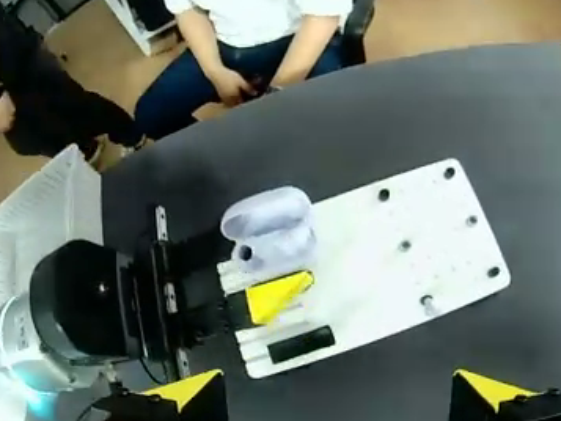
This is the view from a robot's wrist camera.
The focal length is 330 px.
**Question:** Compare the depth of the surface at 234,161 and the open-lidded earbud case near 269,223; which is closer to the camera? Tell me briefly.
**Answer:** That's the open-lidded earbud case near 269,223.

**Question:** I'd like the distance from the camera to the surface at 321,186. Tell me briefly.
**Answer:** About 0.378 metres from the camera.

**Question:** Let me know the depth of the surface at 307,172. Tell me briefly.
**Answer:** Approximately 0.388 metres.

